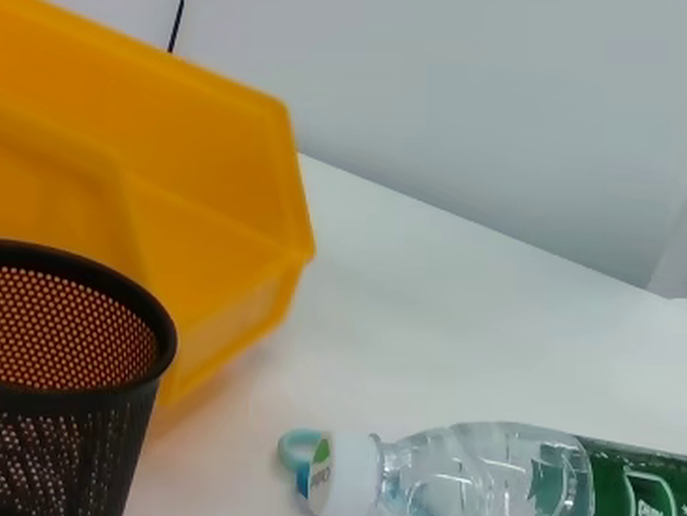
[INFO] foreground pick, point <137, 394> vs point <678, 511>: Point <137, 394>.
[INFO] foreground pick, point <23, 503> vs point <353, 479>: Point <23, 503>.
[INFO] foreground pick, the yellow trash can at pixel <10, 145> vs point <684, 190>: The yellow trash can at pixel <10, 145>.
[INFO] foreground pick, point <336, 175> vs point <14, 426>: Point <14, 426>.
